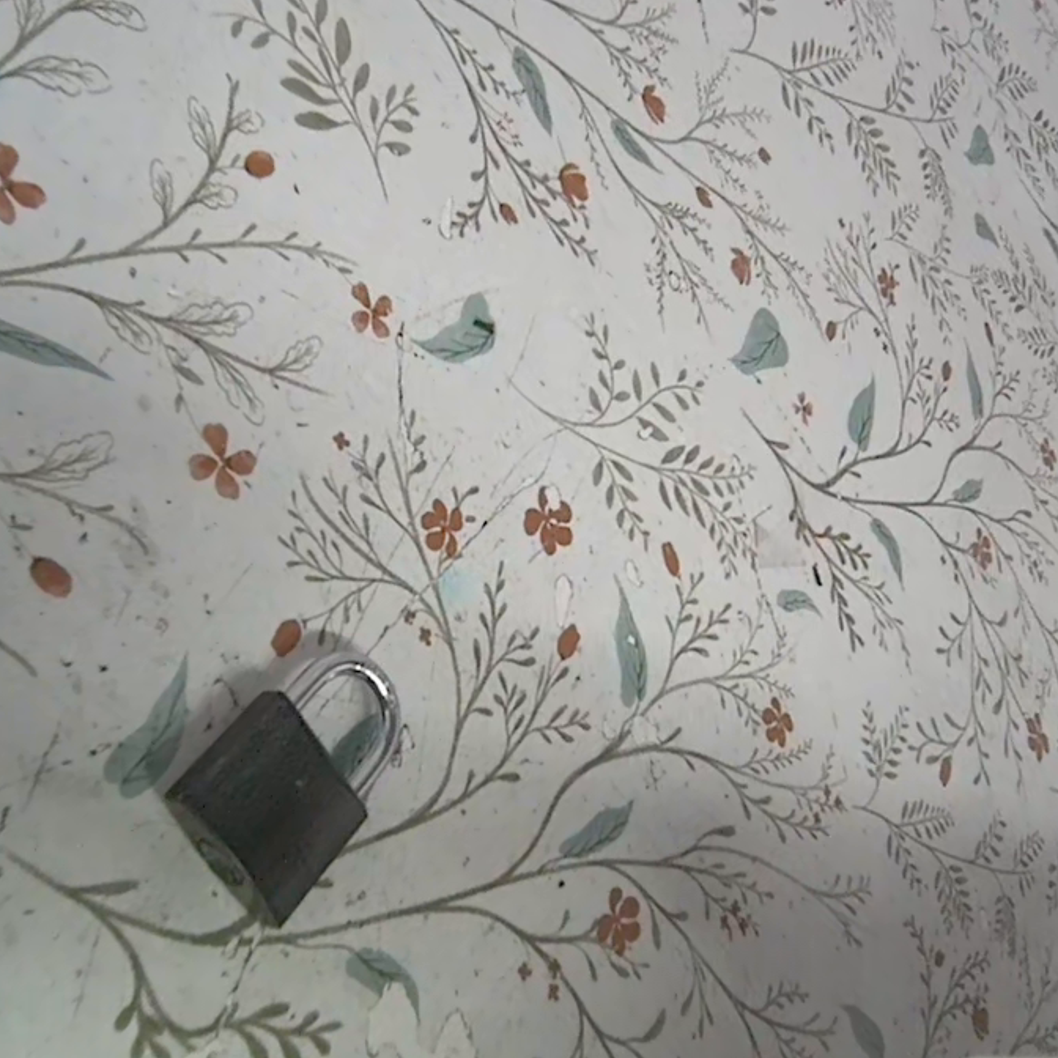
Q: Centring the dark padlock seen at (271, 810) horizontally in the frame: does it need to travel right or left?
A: right
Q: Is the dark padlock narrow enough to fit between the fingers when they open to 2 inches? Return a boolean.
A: true
